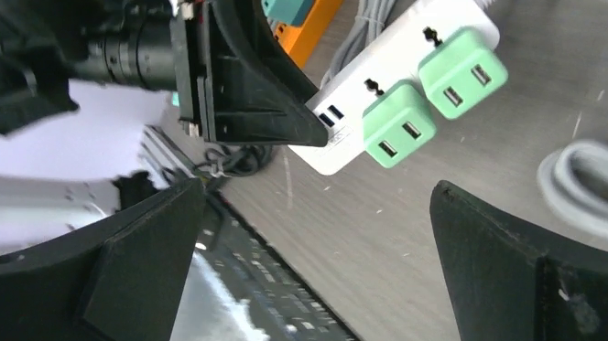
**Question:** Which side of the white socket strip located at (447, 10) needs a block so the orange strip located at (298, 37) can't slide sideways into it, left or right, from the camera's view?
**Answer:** left

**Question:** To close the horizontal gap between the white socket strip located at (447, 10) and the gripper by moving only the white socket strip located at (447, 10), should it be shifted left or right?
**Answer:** left

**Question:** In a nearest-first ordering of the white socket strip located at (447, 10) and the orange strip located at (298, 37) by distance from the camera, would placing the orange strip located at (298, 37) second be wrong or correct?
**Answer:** correct

